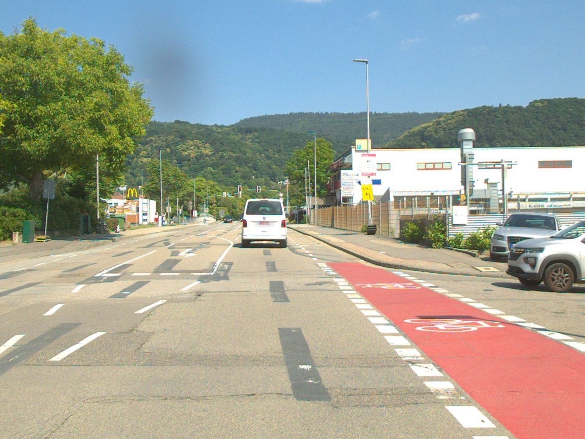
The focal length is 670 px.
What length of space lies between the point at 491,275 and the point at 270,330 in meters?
9.19

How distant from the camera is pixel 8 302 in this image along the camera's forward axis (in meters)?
12.0

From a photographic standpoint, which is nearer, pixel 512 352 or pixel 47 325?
pixel 512 352

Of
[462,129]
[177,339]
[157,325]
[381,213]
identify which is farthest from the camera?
[462,129]

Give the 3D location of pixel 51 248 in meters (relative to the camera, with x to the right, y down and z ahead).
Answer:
(-11.44, 1.34, 31.72)

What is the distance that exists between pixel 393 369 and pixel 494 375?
3.09 feet

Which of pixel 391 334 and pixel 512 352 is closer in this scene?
pixel 512 352

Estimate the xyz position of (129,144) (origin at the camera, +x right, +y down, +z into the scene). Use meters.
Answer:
(-8.99, -3.94, 36.71)

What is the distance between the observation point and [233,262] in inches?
777

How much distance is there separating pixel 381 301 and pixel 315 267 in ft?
24.0

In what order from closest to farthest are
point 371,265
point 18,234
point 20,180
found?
point 371,265 → point 18,234 → point 20,180

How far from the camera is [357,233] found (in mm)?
37719

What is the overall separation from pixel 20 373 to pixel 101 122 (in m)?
30.1

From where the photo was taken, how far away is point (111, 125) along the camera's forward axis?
3691cm

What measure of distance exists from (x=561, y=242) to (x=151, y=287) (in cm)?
816

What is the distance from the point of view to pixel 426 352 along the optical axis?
714cm

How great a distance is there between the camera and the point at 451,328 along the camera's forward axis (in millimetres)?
8529

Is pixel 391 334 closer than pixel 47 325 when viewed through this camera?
Yes

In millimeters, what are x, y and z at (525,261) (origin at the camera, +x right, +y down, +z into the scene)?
(4649, 804, 13376)

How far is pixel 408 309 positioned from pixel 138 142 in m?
31.8

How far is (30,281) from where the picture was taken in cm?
1585

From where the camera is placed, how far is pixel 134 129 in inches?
1538

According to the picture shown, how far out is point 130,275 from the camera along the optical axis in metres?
16.9
